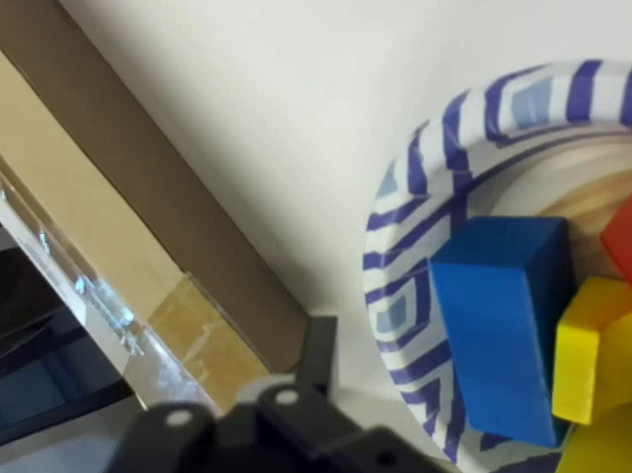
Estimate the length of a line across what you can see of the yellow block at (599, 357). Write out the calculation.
Physical span ≈ 3.9 cm
Edges: (594, 419), (606, 278)
Span in the image = √((606 - 594)² + (419 - 278)²) = 142 px
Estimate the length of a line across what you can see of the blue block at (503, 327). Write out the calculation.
Physical span ≈ 6.6 cm
Edges: (503, 217), (503, 435)
Span in the image = 435 - 217 = 218 px
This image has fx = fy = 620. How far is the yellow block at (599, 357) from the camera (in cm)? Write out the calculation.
Depth = focal length × physical span / span in the image = 620 × 3.9 / 142 = 17.0 cm
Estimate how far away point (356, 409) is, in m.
0.305
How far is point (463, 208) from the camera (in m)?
0.189
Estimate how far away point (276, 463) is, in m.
0.113
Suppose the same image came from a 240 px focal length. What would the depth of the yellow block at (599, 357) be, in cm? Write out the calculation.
Depth = focal length × physical span / span in the image = 240 × 3.9 / 142 = 6.6 cm
